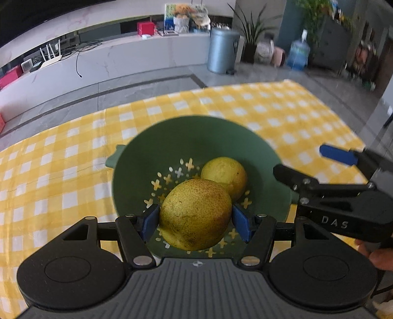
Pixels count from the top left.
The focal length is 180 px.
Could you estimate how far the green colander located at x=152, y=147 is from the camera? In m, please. 0.239 m
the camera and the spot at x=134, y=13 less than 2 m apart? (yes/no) yes
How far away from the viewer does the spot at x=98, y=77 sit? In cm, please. 123.1 cm
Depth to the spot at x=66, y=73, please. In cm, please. 103.7 cm
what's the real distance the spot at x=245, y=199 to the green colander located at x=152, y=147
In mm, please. 150 mm
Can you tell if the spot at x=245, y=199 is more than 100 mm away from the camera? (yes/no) yes
